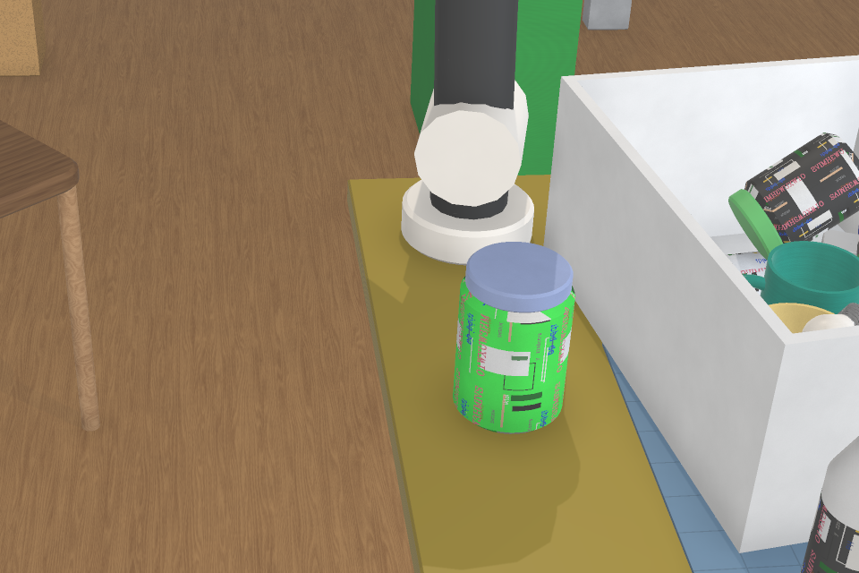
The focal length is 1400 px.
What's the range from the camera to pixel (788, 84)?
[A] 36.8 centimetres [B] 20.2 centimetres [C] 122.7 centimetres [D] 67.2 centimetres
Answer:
C
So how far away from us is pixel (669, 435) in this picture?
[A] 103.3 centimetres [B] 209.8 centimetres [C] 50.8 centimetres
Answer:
A
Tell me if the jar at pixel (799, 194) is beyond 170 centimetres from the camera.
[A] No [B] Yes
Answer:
A
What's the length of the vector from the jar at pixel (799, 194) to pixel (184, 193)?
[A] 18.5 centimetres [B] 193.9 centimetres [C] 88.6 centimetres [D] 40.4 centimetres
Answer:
B
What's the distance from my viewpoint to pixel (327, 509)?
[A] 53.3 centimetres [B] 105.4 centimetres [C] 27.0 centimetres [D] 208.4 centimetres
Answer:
D
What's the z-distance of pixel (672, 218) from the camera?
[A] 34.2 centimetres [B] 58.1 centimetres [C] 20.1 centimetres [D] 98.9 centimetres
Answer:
D
